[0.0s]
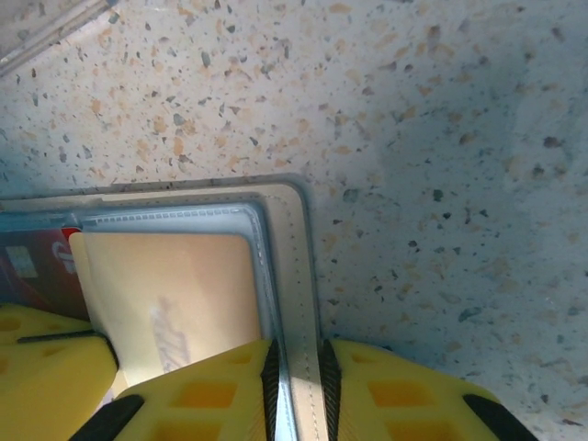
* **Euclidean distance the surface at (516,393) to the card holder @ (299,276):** 5.6 centimeters
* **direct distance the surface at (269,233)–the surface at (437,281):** 4.0 centimeters
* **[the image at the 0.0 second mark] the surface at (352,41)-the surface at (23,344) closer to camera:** The surface at (352,41)
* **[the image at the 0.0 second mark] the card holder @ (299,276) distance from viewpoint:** 8.9 centimeters
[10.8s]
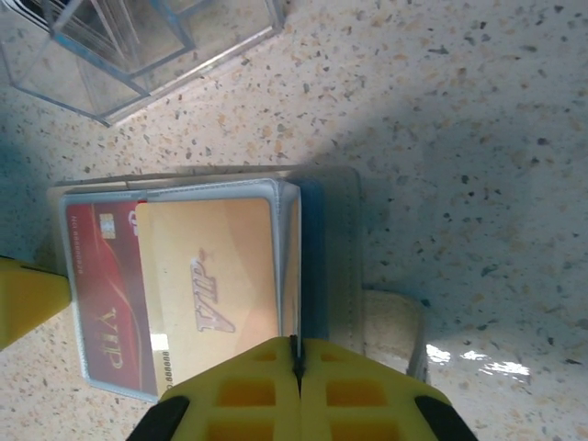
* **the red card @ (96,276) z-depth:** 16.2 centimeters
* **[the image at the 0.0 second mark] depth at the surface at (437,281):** 7.9 centimeters
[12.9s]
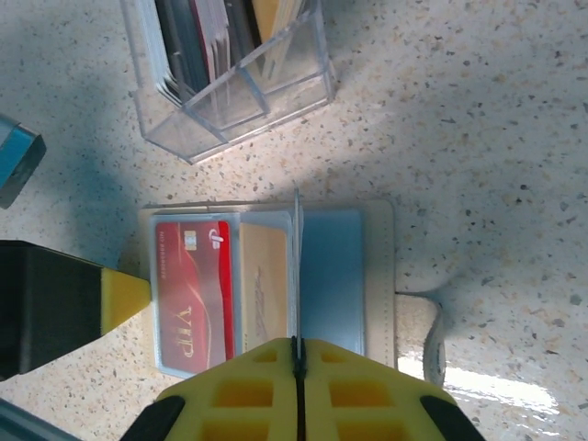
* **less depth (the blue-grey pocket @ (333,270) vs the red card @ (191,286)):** The blue-grey pocket
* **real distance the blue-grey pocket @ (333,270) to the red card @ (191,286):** 8.3 centimeters
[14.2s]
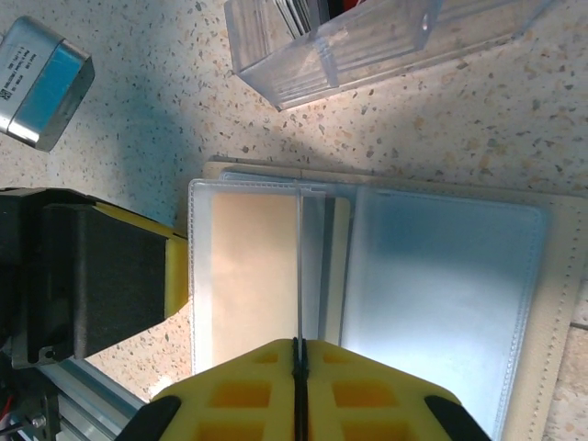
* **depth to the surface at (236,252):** 13.6 centimeters
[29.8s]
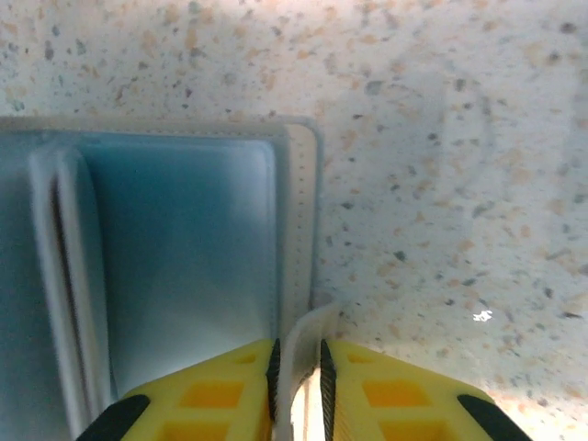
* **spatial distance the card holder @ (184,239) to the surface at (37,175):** 3.9 centimeters
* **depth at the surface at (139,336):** 10.4 centimeters
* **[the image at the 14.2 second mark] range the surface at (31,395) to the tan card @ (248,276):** 36.0 centimeters
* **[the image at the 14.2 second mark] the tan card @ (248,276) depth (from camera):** 13.5 centimeters
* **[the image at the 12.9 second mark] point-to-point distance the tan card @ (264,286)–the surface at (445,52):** 13.0 centimeters
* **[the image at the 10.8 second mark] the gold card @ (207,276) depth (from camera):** 13.3 centimeters
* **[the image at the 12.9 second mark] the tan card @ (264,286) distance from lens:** 17.8 centimeters
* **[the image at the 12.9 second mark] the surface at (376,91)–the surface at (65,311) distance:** 18.2 centimeters
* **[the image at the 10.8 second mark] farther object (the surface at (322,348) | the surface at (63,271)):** The surface at (63,271)
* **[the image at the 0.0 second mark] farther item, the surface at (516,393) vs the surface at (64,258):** The surface at (64,258)
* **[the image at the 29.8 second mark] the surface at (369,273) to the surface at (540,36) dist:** 6.1 centimeters
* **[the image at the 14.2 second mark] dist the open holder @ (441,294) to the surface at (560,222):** 4.5 centimeters
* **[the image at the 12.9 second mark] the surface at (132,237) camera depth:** 23.7 centimeters
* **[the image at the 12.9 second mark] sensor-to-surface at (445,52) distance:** 14.4 centimeters
